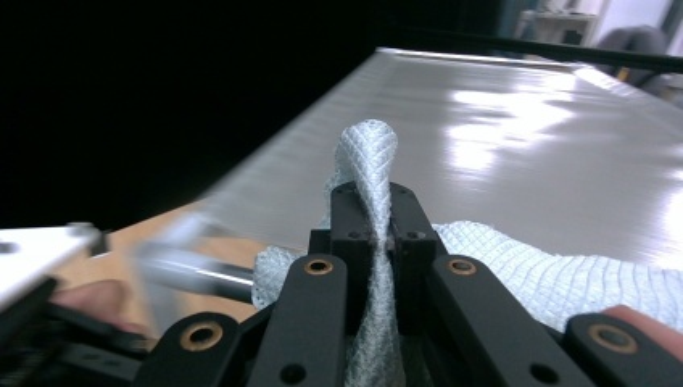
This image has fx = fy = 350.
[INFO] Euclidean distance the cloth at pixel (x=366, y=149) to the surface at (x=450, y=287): 1.9 inches
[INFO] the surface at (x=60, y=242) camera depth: 5.1 inches
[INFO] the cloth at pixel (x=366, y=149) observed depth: 3.9 inches
